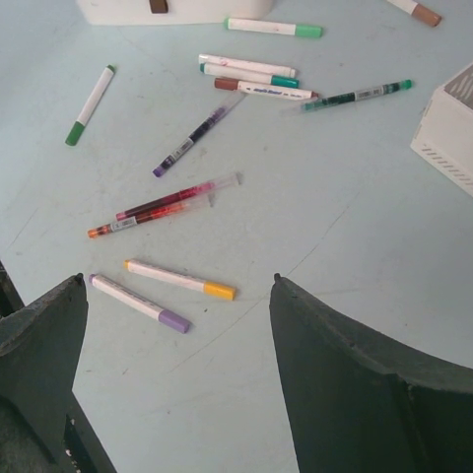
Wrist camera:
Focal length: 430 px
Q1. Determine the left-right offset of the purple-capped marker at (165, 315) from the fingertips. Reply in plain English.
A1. It's 0.015 meters to the left.

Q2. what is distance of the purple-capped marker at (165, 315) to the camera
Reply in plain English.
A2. The depth is 0.425 meters.

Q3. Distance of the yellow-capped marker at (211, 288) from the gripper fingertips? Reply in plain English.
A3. About 0.277 meters.

